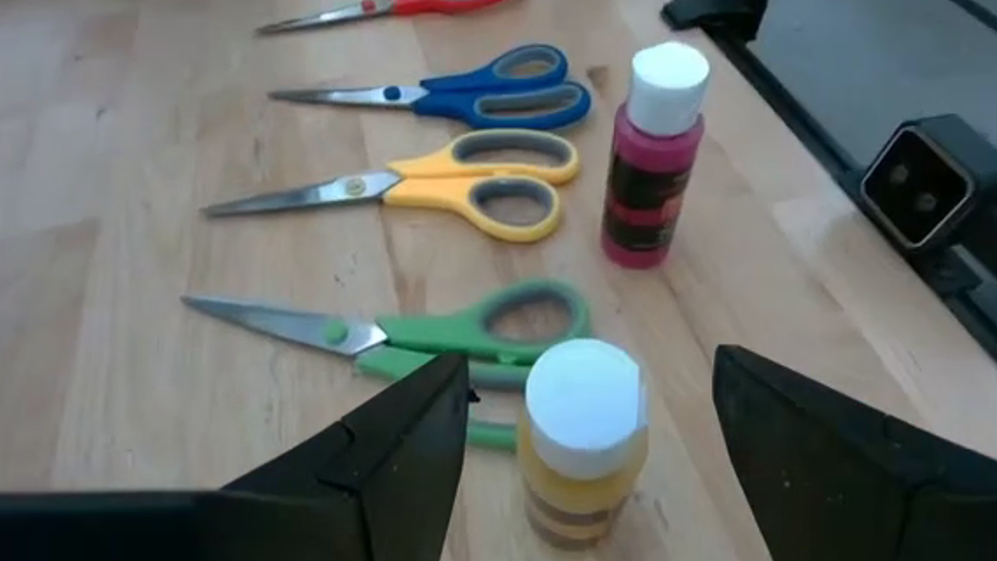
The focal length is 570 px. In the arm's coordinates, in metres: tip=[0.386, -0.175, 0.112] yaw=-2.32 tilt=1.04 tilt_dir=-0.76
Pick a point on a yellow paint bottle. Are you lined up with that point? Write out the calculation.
Yellow paint bottle: pixel (579, 444)
Where the gripper would land, going straight down: (580, 412)
Error right in the picture ≈ 0.000 m
Error up in the picture ≈ -0.007 m
Picture right, in the arm's axes = (cos(yaw), sin(yaw)) = (cos(-2.32), sin(-2.32)) = (-0.681, -0.732)
Picture up, in the arm's axes = (-sin(yaw), cos(yaw)) = (0.732, -0.681)
Move = error right · picture right + error up · picture up = 0.000 · (-0.681, -0.732) + (-0.007) · (0.732, -0.681) = (-0.005, 0.005) m
Target = tip + move = (0.386, -0.175) + (-0.005, 0.005) = (0.381, -0.170) m
Distance to move = √((-0.005)² + 0.005²) = 0.007 m
Lined up (within 0.02 m)? 0.007 < 0.02, so yes
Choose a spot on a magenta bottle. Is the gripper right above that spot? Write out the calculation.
Magenta bottle: pixel (649, 154)
Where the gripper would land, going straight down: (580, 412)
Error right in the picture ≈ 0.033 m
Error up in the picture ≈ 0.108 m
Picture right, in the arm's axes = (cos(yaw), sin(yaw)) = (cos(-2.32), sin(-2.32)) = (-0.681, -0.732)
Picture up, in the arm's axes = (-sin(yaw), cos(yaw)) = (0.732, -0.681)
Move = error right · picture right + error up · picture up = 0.033 · (-0.681, -0.732) + 0.108 · (0.732, -0.681) = (0.057, -0.098) m
Target = tip + move = (0.386, -0.175) + (0.057, -0.098) = (0.443, -0.273) m
Distance to move = √(0.057² + (-0.098)²) = 0.113 m
Lined up (within 0.02 m)? 0.113 ≥ 0.02, so no
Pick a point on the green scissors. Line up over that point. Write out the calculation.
Green scissors: pixel (408, 338)
Where the gripper would land, going straight down: (580, 412)
Error right in the picture ≈ -0.062 m
Error up in the picture ≈ 0.073 m
Picture right, in the arm's axes = (cos(yaw), sin(yaw)) = (cos(-2.32), sin(-2.32)) = (-0.681, -0.732)
Picture up, in the arm's axes = (-sin(yaw), cos(yaw)) = (0.732, -0.681)
Move = error right · picture right + error up · picture up = -0.062 · (-0.681, -0.732) + 0.073 · (0.732, -0.681) = (0.096, -0.004) m
Target = tip + move = (0.386, -0.175) + (0.096, -0.004) = (0.482, -0.179) m
Distance to move = √(0.096² + (-0.004)²) = 0.096 m
Lined up before moving (within 0.02 m)? 0.096 ≥ 0.02, so no
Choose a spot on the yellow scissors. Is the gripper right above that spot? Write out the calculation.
Yellow scissors: pixel (424, 191)
Where the gripper would land, going straight down: (580, 412)
Error right in the picture ≈ -0.065 m
Error up in the picture ≈ 0.157 m
Picture right, in the arm's axes = (cos(yaw), sin(yaw)) = (cos(-2.32), sin(-2.32)) = (-0.681, -0.732)
Picture up, in the arm's axes = (-sin(yaw), cos(yaw)) = (0.732, -0.681)
Move = error right · picture right + error up · picture up = -0.065 · (-0.681, -0.732) + 0.157 · (0.732, -0.681) = (0.159, -0.059) m
Target = tip + move = (0.386, -0.175) + (0.159, -0.059) = (0.545, -0.234) m
Distance to move = √(0.159² + (-0.059)²) = 0.170 m
Lined up (within 0.02 m)? 0.170 ≥ 0.02, so no
